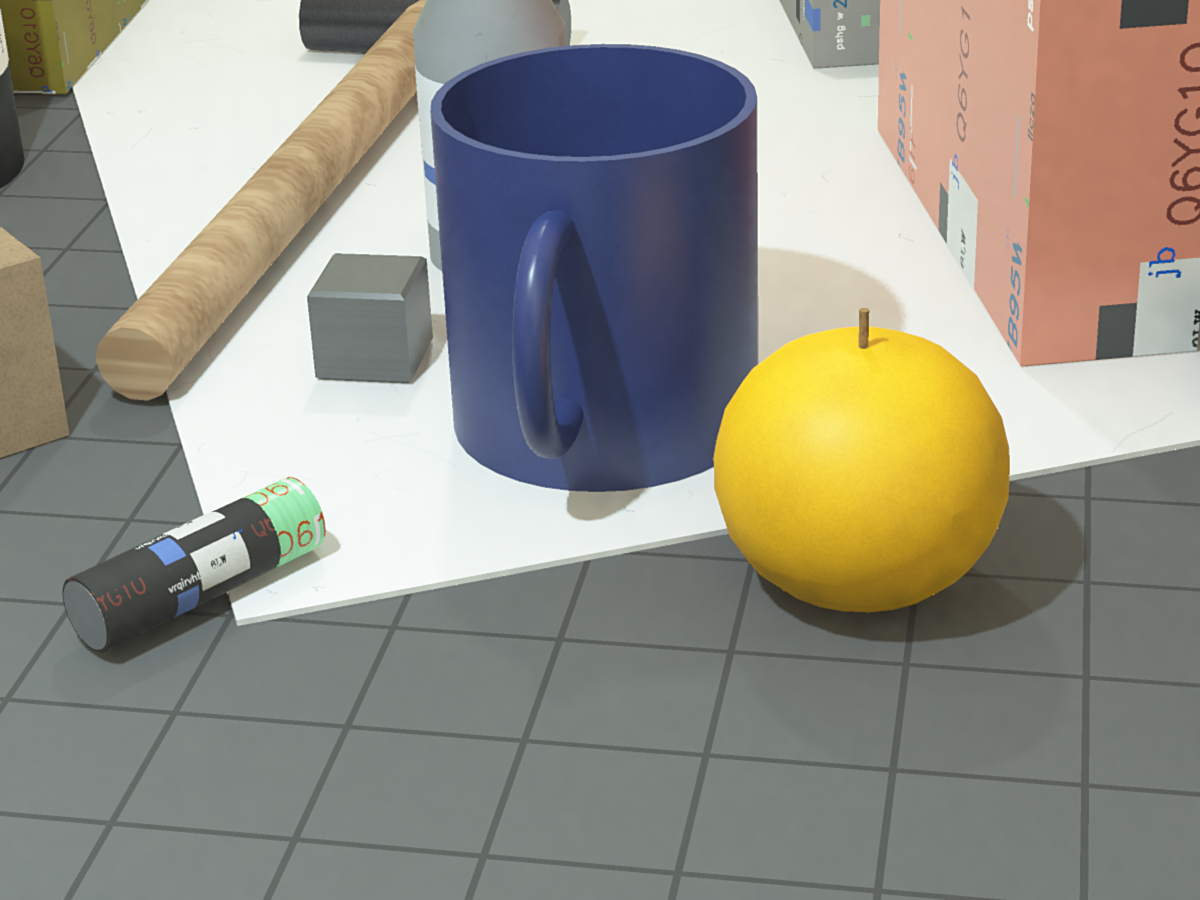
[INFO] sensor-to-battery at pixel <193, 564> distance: 61.6 centimetres
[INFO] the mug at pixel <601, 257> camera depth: 63.9 centimetres
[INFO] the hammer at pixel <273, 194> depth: 81.0 centimetres
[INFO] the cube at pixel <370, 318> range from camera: 72.6 centimetres
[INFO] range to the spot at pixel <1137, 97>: 69.2 centimetres
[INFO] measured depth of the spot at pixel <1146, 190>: 70.7 centimetres
